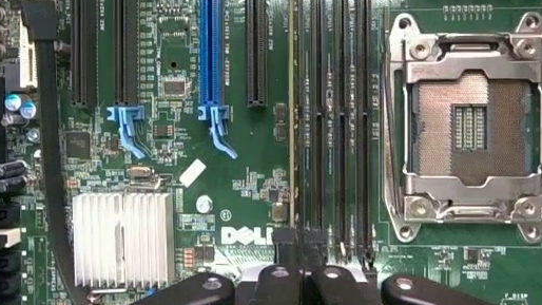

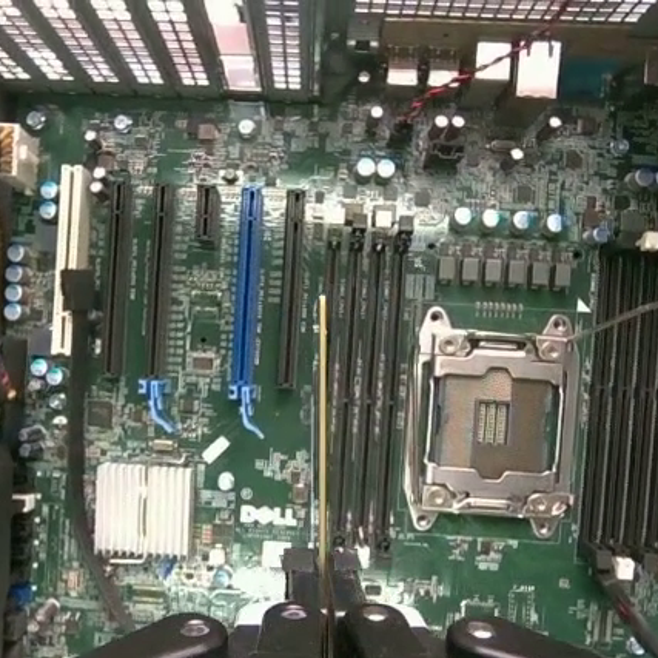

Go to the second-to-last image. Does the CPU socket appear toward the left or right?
right
